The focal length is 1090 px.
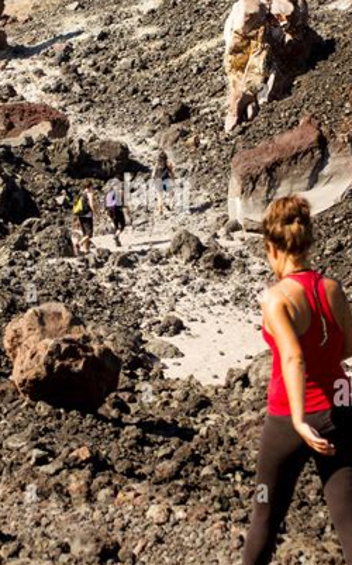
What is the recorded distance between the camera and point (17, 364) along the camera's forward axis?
769 centimetres

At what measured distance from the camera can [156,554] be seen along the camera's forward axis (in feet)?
19.1

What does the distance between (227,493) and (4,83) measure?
1347 cm

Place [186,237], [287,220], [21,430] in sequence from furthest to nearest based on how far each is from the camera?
1. [186,237]
2. [21,430]
3. [287,220]

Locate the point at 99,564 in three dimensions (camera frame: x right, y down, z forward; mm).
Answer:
(-396, 1448, 5666)

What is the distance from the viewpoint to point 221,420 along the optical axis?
8.40 m

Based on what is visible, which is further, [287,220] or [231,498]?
[231,498]

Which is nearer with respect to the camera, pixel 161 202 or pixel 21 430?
pixel 21 430

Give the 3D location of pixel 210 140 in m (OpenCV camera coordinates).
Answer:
(0.48, -1.98, 15.06)

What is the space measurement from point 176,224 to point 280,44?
3.38 m

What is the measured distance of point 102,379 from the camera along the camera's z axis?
25.1 ft

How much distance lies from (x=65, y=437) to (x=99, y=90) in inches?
445

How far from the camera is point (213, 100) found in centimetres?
1595

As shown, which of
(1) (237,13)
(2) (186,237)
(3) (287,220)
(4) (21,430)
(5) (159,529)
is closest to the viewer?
(3) (287,220)

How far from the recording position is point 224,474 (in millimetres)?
7063

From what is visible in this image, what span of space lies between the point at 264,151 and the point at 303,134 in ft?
1.69

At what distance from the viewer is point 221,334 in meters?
10.8

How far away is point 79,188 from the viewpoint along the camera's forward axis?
14202mm

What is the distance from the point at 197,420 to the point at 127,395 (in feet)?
2.02

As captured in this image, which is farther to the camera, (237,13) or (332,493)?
(237,13)

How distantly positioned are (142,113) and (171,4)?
3950mm

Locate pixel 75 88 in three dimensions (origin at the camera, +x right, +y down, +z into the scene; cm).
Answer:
(-170, -328, 1818)

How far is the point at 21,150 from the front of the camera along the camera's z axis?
1499 centimetres
